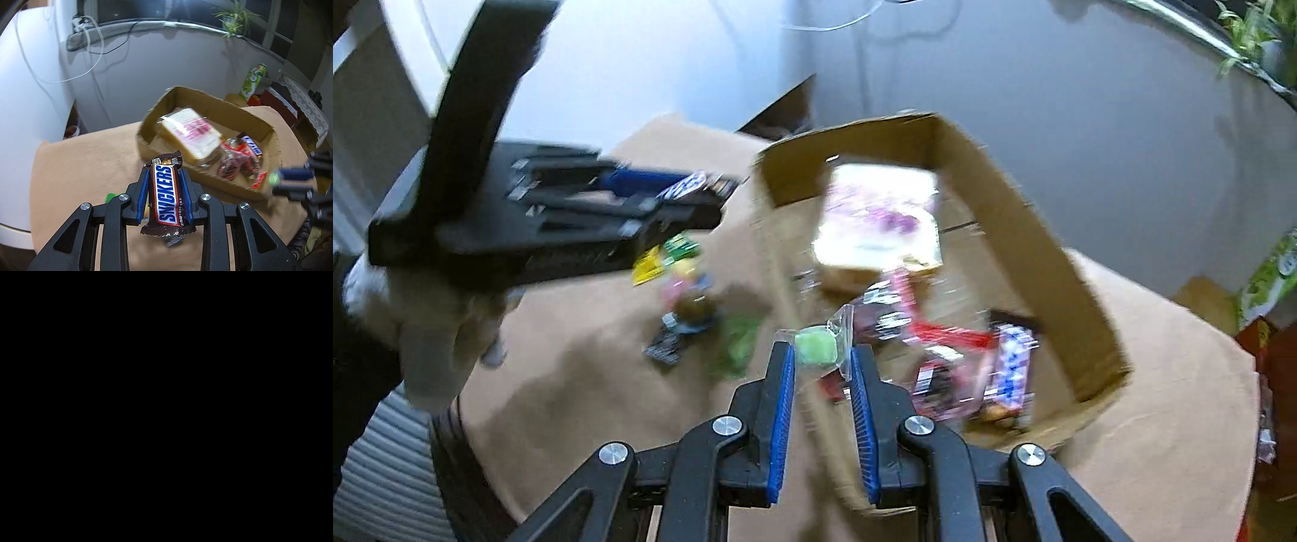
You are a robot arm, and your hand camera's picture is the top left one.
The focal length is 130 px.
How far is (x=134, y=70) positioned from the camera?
551 millimetres

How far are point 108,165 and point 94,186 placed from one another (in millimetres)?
48

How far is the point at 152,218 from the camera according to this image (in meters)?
0.085

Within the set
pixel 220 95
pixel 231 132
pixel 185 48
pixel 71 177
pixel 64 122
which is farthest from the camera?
pixel 220 95

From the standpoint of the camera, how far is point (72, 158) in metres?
0.210

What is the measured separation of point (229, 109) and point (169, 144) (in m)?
0.154

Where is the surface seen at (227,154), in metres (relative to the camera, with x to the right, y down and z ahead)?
(0.096, 0.029, 0.188)

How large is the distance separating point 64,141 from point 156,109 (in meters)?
0.226

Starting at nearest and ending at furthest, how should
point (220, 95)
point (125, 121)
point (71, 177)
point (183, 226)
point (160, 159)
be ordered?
point (183, 226) < point (160, 159) < point (71, 177) < point (125, 121) < point (220, 95)

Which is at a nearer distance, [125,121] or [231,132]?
[231,132]

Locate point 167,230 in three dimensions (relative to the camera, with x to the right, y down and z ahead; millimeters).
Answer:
(1, 70, 78)

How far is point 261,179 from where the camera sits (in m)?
0.186

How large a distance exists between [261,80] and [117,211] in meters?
1.001

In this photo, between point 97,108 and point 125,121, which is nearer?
point 97,108

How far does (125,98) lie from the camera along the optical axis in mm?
655

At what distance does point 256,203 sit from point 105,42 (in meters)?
0.709

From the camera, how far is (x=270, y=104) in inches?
25.32

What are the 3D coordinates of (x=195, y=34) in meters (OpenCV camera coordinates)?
(0.138, -0.483, 0.468)

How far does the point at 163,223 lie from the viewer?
81 millimetres

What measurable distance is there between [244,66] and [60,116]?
1067 millimetres

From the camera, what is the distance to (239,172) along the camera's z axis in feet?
0.701

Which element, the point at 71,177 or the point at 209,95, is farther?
the point at 209,95

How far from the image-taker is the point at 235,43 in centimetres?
52.6
